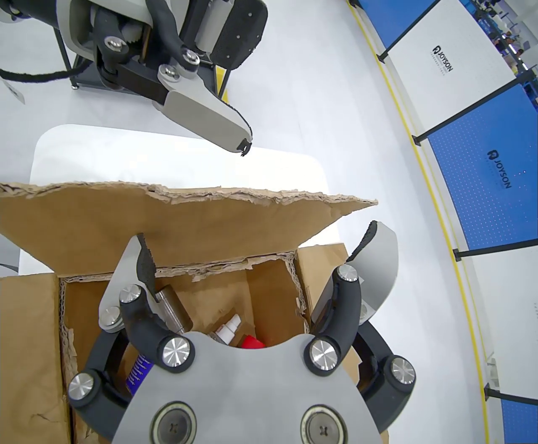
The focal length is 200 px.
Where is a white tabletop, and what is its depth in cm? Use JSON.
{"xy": [84, 154], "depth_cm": 32.3}
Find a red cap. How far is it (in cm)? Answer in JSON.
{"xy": [252, 341], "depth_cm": 31.1}
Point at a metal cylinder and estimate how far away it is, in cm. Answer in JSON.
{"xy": [172, 309], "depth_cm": 27.8}
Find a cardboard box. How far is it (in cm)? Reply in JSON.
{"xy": [269, 293], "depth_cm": 29.9}
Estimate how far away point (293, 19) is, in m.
2.036
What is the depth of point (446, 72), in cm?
199.5
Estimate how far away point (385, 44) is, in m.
2.609
